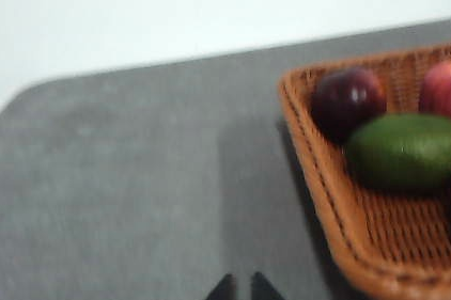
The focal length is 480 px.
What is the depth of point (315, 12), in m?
0.692
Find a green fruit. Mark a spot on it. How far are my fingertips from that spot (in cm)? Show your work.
Where the fingertips would meet: pixel (248, 287), depth ≈ 12.3 cm
Green fruit: pixel (410, 151), depth ≈ 31.2 cm
Ahead = object depth − fingertip depth = 31.2 − 12.3 = 18.9 cm
Right of the fingertips ≈ 10.6 cm
Down from the fingertips ≈ -4.3 cm
Distance = √(ahead² + right² + down²) = √(18.9² + 10.6² + (-4.3)²) = 22.1 cm
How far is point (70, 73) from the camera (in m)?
0.707
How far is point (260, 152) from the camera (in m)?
0.441
